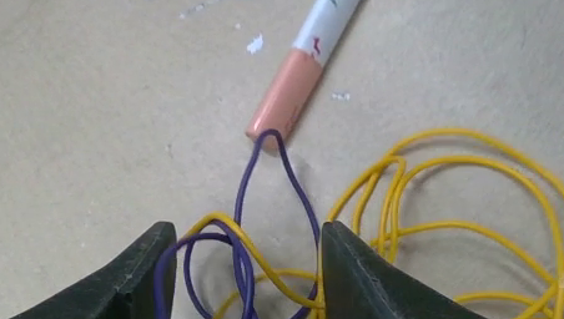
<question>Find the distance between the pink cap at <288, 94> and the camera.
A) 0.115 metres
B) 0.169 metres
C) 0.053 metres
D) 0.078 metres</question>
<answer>B</answer>
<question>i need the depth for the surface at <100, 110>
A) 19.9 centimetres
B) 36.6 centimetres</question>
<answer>A</answer>
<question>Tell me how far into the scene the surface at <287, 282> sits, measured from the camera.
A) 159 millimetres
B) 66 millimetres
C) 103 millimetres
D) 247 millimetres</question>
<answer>A</answer>
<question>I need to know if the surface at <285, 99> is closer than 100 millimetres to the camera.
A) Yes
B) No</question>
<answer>B</answer>
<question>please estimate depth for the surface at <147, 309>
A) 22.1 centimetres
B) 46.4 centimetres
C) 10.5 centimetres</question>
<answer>C</answer>
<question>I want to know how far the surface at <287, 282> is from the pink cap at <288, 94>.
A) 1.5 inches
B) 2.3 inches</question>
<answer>B</answer>
